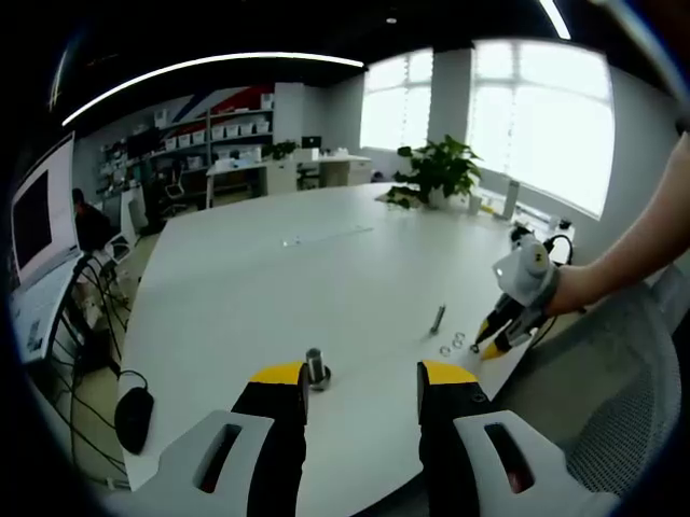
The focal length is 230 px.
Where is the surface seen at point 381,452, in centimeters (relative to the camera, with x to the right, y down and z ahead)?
(2.5, 22.2, 19.6)

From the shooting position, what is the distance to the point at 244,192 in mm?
3970

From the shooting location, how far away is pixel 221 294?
421 millimetres

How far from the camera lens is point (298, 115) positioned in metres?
4.400

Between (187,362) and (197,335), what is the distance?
0.202 ft

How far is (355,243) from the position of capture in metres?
0.654

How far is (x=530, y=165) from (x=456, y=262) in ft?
7.180

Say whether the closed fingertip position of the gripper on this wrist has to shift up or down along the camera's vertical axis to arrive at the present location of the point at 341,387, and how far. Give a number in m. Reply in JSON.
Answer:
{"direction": "down", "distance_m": 0.120}

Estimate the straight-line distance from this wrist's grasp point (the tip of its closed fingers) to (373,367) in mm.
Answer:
214

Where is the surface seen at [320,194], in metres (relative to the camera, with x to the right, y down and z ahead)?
(-0.204, -0.354, 1.143)

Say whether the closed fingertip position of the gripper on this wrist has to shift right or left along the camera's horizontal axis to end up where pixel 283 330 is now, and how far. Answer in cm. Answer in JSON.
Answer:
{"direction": "left", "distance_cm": 12.8}

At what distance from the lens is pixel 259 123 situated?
3966 millimetres

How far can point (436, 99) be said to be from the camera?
90.31 inches

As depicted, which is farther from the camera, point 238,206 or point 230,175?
point 230,175

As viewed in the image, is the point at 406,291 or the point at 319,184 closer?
the point at 406,291

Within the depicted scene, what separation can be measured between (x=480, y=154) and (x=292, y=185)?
2441 millimetres

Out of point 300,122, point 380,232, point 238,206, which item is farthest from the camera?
point 300,122

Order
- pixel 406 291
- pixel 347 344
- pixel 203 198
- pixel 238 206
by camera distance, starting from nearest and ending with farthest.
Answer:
1. pixel 347 344
2. pixel 406 291
3. pixel 238 206
4. pixel 203 198

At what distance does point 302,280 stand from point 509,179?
251.3 cm

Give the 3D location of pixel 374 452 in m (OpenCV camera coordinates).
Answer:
(0.017, 0.222, 0.196)

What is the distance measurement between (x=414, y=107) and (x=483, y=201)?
2.505 metres

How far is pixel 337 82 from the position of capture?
4068 mm

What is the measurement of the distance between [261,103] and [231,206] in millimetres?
4666

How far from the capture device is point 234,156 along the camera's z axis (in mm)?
4103

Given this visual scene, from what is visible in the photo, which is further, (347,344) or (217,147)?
(217,147)

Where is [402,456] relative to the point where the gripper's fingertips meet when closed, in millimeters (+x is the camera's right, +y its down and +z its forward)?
(53, 176, 67)

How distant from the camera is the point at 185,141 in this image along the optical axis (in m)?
3.289
